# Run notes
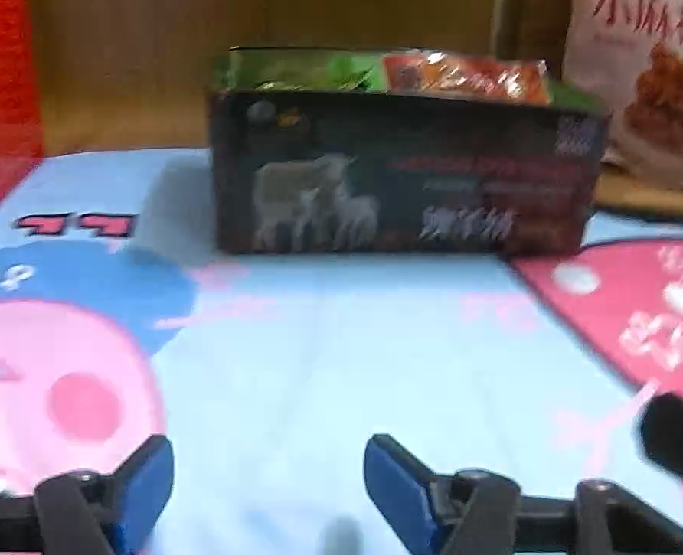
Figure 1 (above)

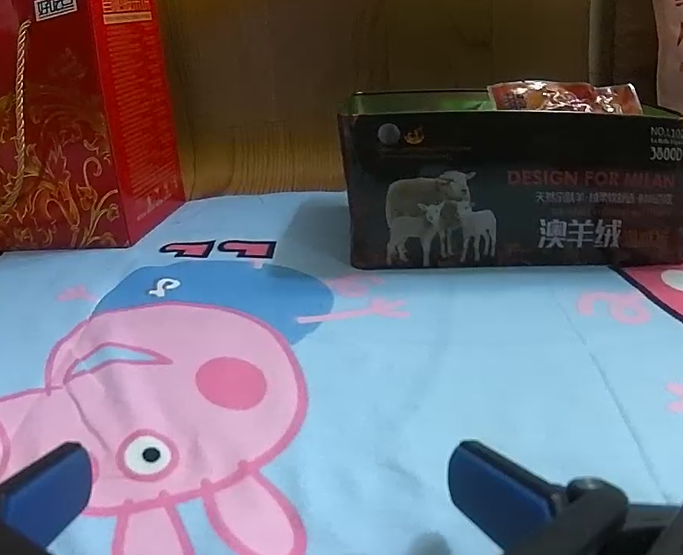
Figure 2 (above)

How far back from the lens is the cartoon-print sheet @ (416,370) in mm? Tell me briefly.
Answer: 221 mm, roughly.
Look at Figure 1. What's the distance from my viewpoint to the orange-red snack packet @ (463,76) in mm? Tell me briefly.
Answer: It's about 277 mm away.
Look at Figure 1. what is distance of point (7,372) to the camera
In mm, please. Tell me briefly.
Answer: That's 198 mm.
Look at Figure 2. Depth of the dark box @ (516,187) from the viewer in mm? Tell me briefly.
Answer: Its depth is about 282 mm.
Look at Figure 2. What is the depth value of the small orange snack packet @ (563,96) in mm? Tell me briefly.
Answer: I'd say 296 mm.
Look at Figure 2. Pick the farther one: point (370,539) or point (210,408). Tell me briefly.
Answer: Point (210,408) sits farther back.
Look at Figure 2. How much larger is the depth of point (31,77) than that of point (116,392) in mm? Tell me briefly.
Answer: That's about 108 mm.
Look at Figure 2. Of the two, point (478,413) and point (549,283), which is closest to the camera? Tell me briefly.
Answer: It looks like point (478,413) is nearer.
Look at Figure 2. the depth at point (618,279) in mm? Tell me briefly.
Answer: Point (618,279) sits about 277 mm away.
